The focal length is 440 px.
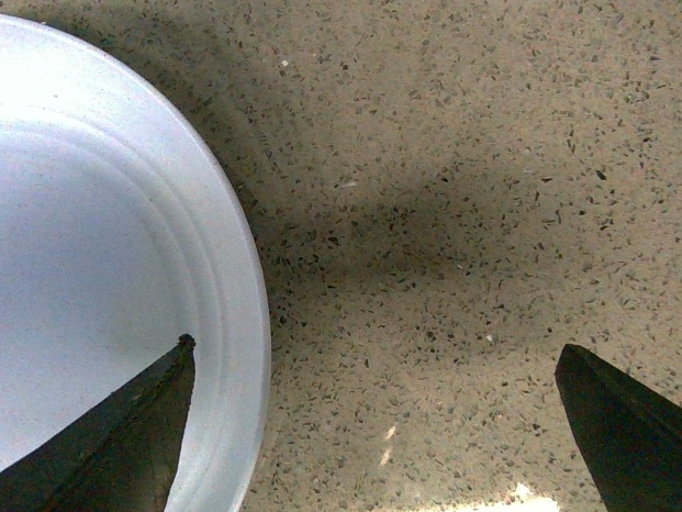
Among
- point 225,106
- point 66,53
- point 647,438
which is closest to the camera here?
point 647,438

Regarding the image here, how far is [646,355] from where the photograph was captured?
0.505 ft

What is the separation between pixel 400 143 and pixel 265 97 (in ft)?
0.179

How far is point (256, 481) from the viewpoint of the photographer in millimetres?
153

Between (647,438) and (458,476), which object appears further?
(458,476)

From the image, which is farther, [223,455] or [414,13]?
[414,13]

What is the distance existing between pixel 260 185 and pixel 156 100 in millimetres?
44

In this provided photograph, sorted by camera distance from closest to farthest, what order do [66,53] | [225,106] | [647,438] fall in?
[647,438]
[66,53]
[225,106]

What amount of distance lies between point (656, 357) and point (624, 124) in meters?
0.085

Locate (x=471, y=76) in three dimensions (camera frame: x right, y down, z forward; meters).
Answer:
(0.049, -0.068, 0.166)

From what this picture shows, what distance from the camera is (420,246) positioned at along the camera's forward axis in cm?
16.0

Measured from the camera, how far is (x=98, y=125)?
5.94 inches

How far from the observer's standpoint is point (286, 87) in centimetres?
16.8

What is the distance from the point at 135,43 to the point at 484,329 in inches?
6.80

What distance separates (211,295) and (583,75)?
0.514 feet

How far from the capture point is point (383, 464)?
154 millimetres

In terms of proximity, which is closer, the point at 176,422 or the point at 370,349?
the point at 176,422

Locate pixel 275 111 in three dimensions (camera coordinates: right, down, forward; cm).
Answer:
(-2.5, -5.5, 16.7)

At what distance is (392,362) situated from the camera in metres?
0.157

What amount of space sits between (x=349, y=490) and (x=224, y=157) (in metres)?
0.128

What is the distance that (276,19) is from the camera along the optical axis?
0.168 m

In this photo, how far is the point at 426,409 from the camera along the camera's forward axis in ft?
0.511

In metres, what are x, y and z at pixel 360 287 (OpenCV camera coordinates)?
(0.007, 0.011, 0.159)
